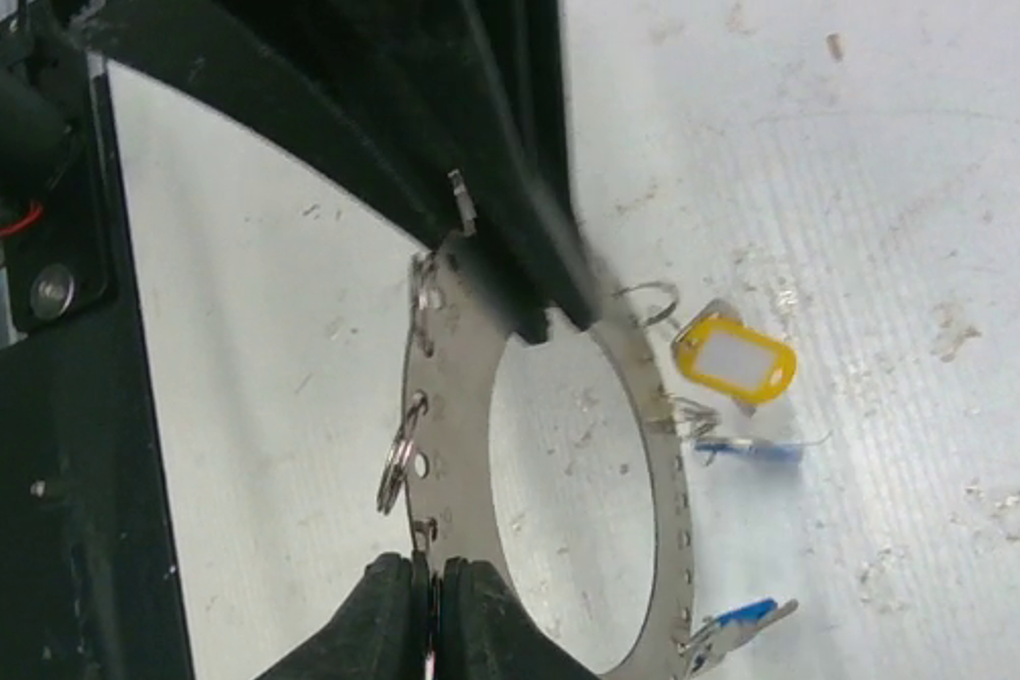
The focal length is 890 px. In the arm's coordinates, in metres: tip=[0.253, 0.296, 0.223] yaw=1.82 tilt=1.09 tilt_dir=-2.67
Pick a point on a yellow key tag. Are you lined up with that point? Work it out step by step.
Yellow key tag: at (727, 359)
Spot straight below the gripper: (439, 580)
Gap right in the picture ≈ 0.033 m
Gap up in the picture ≈ 0.093 m
Picture right, in the arm's axes = (cos(yaw), sin(yaw)) = (cos(1.82), sin(1.82)) = (-0.247, 0.969)
Picture up, in the arm's axes = (-sin(yaw), cos(yaw)) = (-0.969, -0.247)
Move = gap right × picture right + gap up × picture up = 0.033 × (-0.247, 0.969) + 0.093 × (-0.969, -0.247) = (-0.098, 0.009) m
New position = tip + move = (0.253, 0.296) + (-0.098, 0.009) = (0.155, 0.305) m
Distance to move = √((-0.098)² + 0.009²) = 0.098 m
Lined up (within 0.02 m)? 0.098 ≥ 0.02, so no
